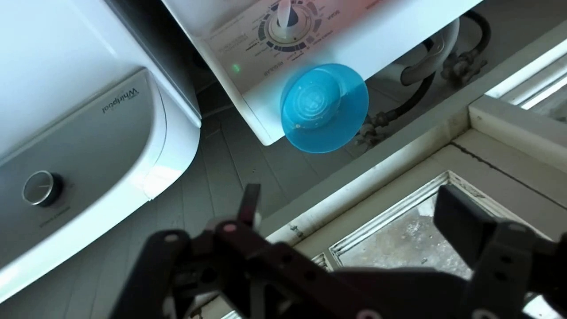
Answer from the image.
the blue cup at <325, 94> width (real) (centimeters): 12.0
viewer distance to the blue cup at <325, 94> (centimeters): 44.6
